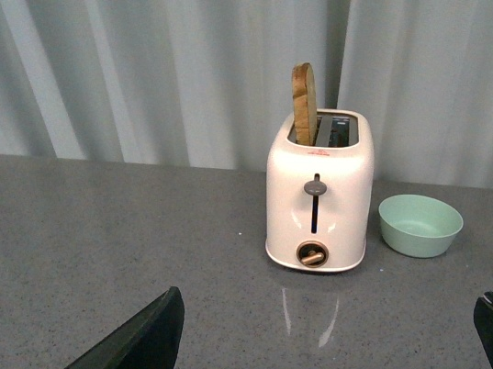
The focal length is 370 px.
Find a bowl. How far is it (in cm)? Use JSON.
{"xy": [421, 225], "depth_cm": 58.7}
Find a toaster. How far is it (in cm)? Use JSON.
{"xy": [320, 206], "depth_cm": 41.6}
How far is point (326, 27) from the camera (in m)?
0.597
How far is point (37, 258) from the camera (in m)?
0.506
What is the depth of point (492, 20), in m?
0.574
